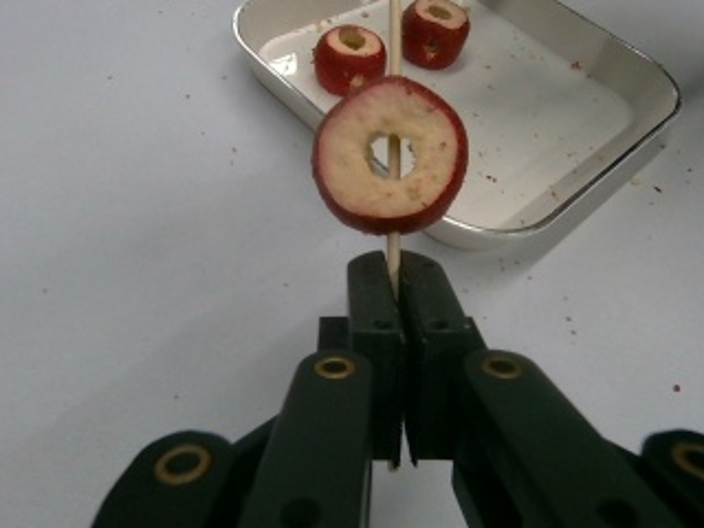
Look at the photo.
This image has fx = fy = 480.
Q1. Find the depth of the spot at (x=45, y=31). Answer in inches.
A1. I'd estimate 7.7 in.

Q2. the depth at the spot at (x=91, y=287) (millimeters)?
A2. About 137 mm from the camera.

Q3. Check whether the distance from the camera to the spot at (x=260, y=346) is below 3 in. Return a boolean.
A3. false

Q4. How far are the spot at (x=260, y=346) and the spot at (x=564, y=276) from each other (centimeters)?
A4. Roughly 10.4 cm.

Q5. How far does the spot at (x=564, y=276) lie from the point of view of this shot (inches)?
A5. It's roughly 6.5 in from the lens.

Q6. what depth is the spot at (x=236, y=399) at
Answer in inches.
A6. It's roughly 5.0 in from the lens.

